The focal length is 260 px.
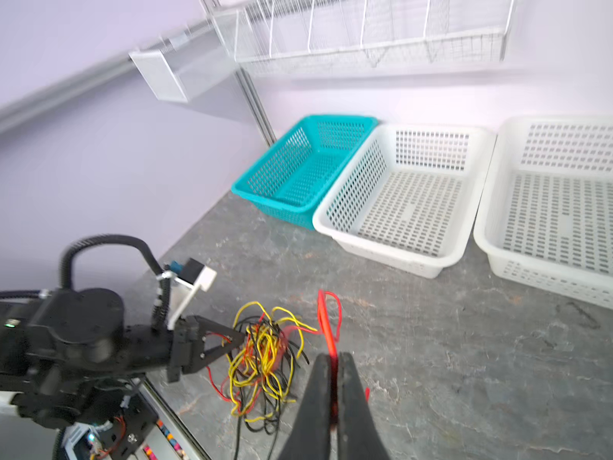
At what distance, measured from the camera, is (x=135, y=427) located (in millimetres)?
463

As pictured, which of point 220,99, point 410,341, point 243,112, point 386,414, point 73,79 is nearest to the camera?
point 386,414

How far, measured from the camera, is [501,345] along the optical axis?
35.0cm

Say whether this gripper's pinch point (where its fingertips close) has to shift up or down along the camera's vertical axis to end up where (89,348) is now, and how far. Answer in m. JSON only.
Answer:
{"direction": "down", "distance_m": 0.061}

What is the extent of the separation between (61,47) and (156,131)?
21.2 centimetres

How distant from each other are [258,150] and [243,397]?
2.567 feet

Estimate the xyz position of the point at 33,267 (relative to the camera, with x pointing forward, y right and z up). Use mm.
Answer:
(620, -583, -74)

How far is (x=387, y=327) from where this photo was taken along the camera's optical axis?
0.42 metres

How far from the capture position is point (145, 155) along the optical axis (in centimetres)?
72.2

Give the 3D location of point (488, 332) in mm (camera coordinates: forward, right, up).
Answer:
(365, 273, -144)

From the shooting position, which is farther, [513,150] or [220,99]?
[220,99]

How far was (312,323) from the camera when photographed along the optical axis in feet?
1.55

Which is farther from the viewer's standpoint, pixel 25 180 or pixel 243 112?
pixel 243 112

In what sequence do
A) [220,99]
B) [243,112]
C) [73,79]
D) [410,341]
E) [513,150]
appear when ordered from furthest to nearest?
[243,112] → [220,99] → [73,79] → [513,150] → [410,341]

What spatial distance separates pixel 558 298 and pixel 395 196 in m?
0.34

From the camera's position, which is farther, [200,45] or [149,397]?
[200,45]

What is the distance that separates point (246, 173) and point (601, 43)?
0.72 meters

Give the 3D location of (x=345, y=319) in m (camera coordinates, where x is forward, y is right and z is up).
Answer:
(0.458, 0.071, -0.148)

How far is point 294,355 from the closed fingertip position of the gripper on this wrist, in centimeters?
38.4

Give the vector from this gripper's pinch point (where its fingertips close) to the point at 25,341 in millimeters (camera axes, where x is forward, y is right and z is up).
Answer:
(177, -269, -50)

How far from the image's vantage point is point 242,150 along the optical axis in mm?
943

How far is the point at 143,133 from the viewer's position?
0.71 meters

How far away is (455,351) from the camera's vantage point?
1.202 feet

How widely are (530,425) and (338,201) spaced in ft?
1.37

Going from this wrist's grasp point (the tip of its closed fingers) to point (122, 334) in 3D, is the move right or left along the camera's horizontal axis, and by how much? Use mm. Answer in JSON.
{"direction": "left", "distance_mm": 213}

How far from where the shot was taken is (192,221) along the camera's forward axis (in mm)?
862

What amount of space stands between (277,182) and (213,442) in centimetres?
55.0
